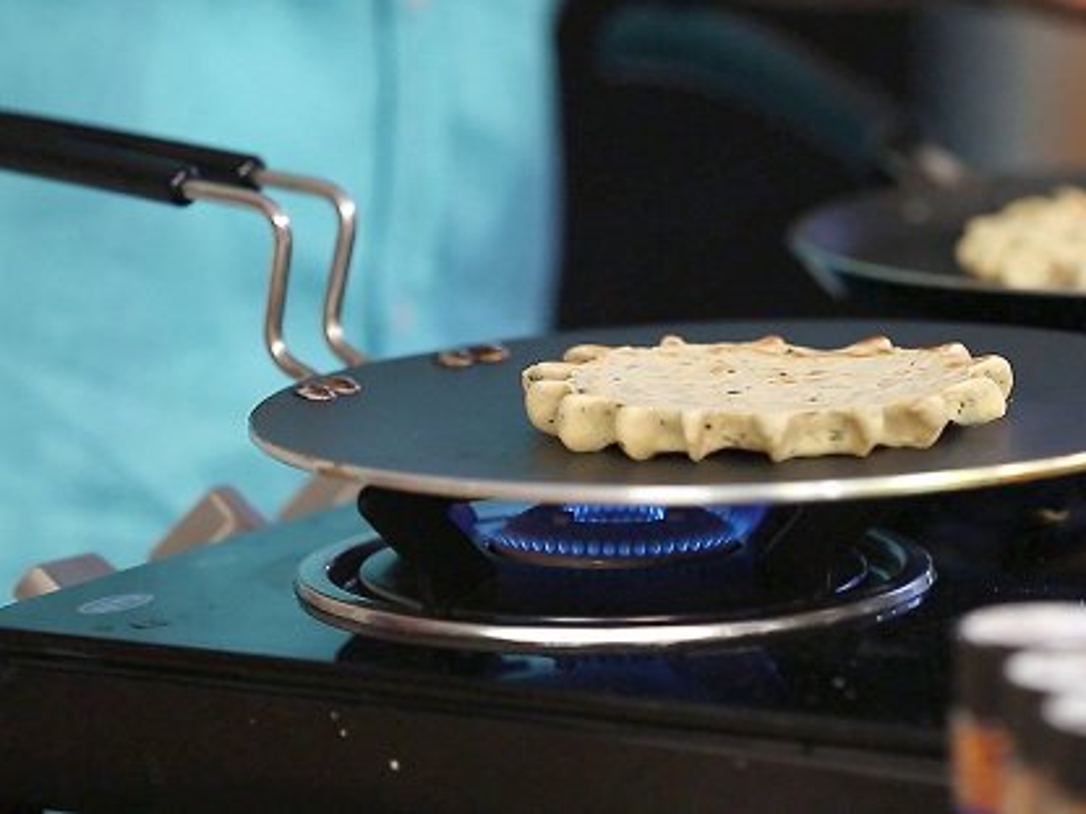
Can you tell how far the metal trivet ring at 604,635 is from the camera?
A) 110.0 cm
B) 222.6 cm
A
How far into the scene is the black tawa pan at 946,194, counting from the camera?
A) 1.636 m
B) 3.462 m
A
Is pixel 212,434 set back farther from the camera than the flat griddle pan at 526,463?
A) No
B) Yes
B
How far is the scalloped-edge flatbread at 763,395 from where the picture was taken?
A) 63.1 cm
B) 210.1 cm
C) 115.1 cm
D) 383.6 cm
C
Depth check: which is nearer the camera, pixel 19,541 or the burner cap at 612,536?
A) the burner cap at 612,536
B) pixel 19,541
A
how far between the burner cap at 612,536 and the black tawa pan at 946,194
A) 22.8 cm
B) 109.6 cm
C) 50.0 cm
C
